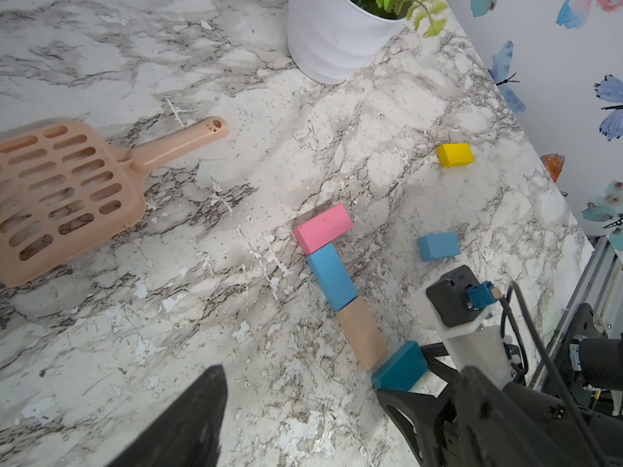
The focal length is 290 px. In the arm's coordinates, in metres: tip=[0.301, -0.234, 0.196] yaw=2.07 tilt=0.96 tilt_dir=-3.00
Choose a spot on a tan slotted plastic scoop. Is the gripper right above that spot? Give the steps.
Tan slotted plastic scoop: at (40, 199)
Going straight down, the gripper lands at: (240, 358)
Gap right in the picture ≈ -0.150 m
Gap up in the picture ≈ 0.095 m
Picture right, in the arm's axes = (cos(yaw), sin(yaw)) = (cos(2.07), sin(2.07)) = (-0.479, 0.878)
Picture up, in the arm's axes = (-sin(yaw), cos(yaw)) = (-0.878, -0.479)
Move = gap right × picture right + gap up × picture up = -0.150 × (-0.479, 0.878) + 0.095 × (-0.878, -0.479) = (-0.012, -0.177) m
New position = tip + move = (0.301, -0.234) + (-0.012, -0.177) = (0.289, -0.411) m
Length of the move = √((-0.012)² + (-0.177)²) = 0.177 m
Lined up (within 0.02 m)? 0.177 ≥ 0.02, so no
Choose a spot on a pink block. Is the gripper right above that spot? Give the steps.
Pink block: at (321, 225)
Going straight down, the gripper lands at: (240, 358)
Gap right in the picture ≈ 0.062 m
Gap up in the picture ≈ 0.116 m
Picture right, in the arm's axes = (cos(yaw), sin(yaw)) = (cos(2.07), sin(2.07)) = (-0.479, 0.878)
Picture up, in the arm's axes = (-sin(yaw), cos(yaw)) = (-0.878, -0.479)
Move = gap right × picture right + gap up × picture up = 0.062 × (-0.479, 0.878) + 0.116 × (-0.878, -0.479) = (-0.132, -0.001) m
New position = tip + move = (0.301, -0.234) + (-0.132, -0.001) = (0.169, -0.235) m
Length of the move = √((-0.132)² + (-0.001)²) = 0.132 m
Lined up (within 0.02 m)? 0.132 ≥ 0.02, so no
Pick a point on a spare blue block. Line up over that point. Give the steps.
Spare blue block: at (439, 245)
Going straight down, the gripper lands at: (240, 358)
Gap right in the picture ≈ 0.226 m
Gap up in the picture ≈ 0.120 m
Picture right, in the arm's axes = (cos(yaw), sin(yaw)) = (cos(2.07), sin(2.07)) = (-0.479, 0.878)
Picture up, in the arm's axes = (-sin(yaw), cos(yaw)) = (-0.878, -0.479)
Move = gap right × picture right + gap up × picture up = 0.226 × (-0.479, 0.878) + 0.120 × (-0.878, -0.479) = (-0.214, 0.141) m
New position = tip + move = (0.301, -0.234) + (-0.214, 0.141) = (0.087, -0.093) m
Length of the move = √((-0.214)² + 0.141²) = 0.256 m
Lined up before moving (within 0.02 m)? 0.256 ≥ 0.02, so no
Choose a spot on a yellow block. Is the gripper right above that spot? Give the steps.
Yellow block: at (455, 154)
Going straight down, the gripper lands at: (240, 358)
Gap right in the picture ≈ 0.276 m
Gap up in the picture ≈ 0.258 m
Picture right, in the arm's axes = (cos(yaw), sin(yaw)) = (cos(2.07), sin(2.07)) = (-0.479, 0.878)
Picture up, in the arm's axes = (-sin(yaw), cos(yaw)) = (-0.878, -0.479)
Move = gap right × picture right + gap up × picture up = 0.276 × (-0.479, 0.878) + 0.258 × (-0.878, -0.479) = (-0.359, 0.119) m
New position = tip + move = (0.301, -0.234) + (-0.359, 0.119) = (-0.058, -0.115) m
Length of the move = √((-0.359)² + 0.119²) = 0.378 m
Lined up (within 0.02 m)? 0.378 ≥ 0.02, so no
